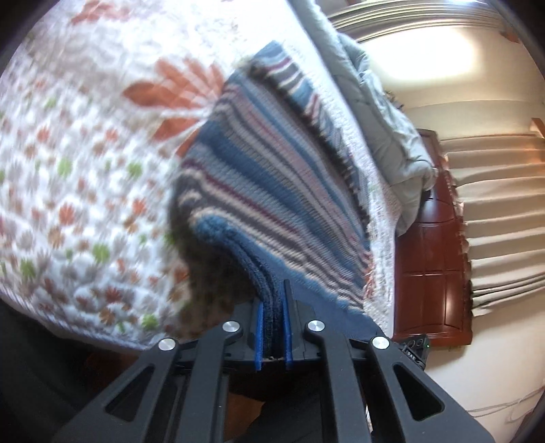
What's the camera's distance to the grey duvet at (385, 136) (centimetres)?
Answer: 86.0 centimetres
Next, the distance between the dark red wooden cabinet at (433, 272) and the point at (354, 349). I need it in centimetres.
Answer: 136.1 centimetres
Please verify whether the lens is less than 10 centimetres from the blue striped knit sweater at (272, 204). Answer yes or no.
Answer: no
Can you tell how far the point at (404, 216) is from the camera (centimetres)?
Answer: 110.1 centimetres
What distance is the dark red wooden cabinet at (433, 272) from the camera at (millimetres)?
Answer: 999 millimetres
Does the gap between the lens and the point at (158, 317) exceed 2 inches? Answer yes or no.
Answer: yes
